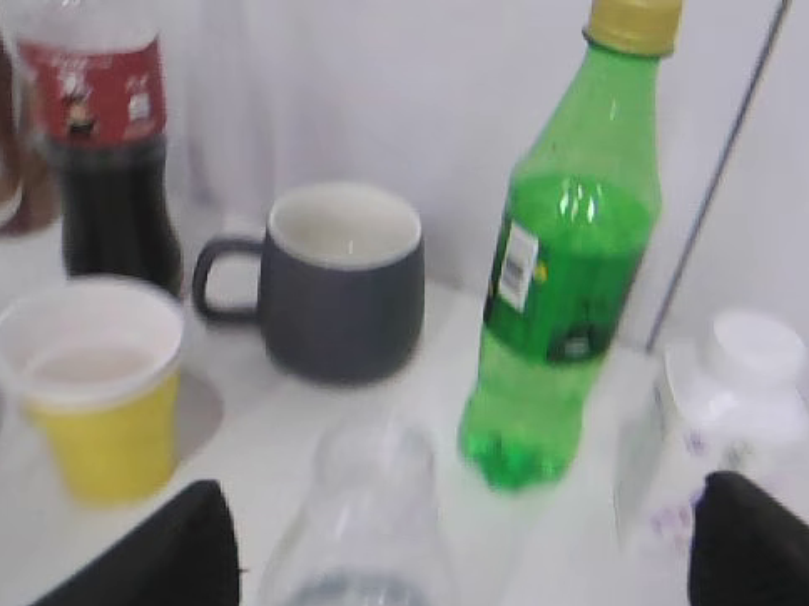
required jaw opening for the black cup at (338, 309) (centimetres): 12
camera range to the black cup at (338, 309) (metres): 0.40
